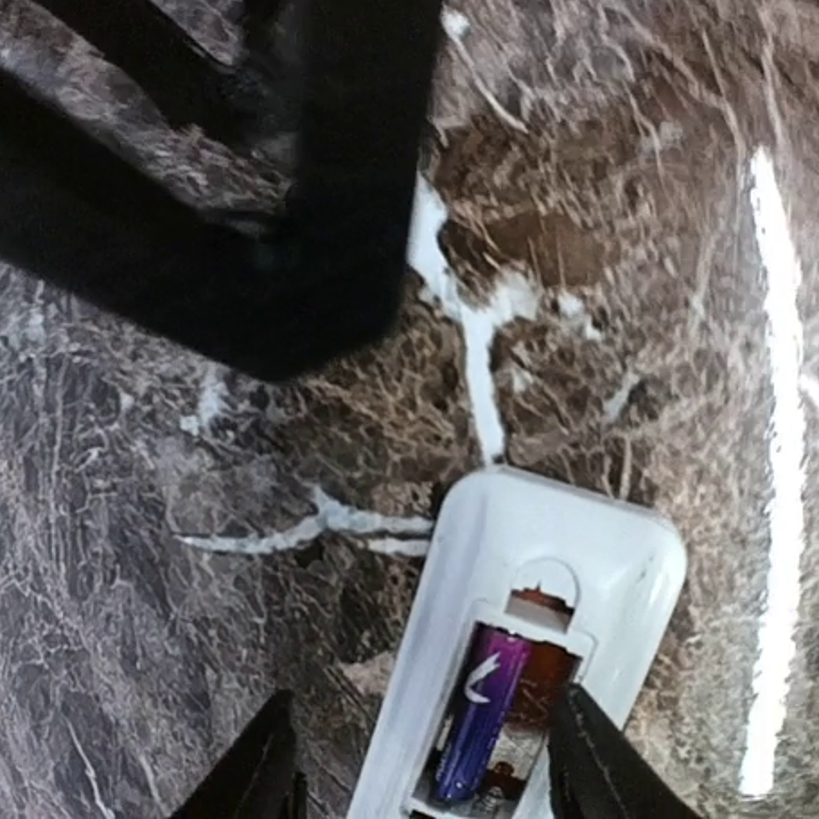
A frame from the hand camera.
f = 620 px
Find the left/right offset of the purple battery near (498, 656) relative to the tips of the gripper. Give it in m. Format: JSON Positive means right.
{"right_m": 0.013}
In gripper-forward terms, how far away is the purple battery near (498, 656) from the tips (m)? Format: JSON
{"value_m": 0.017}
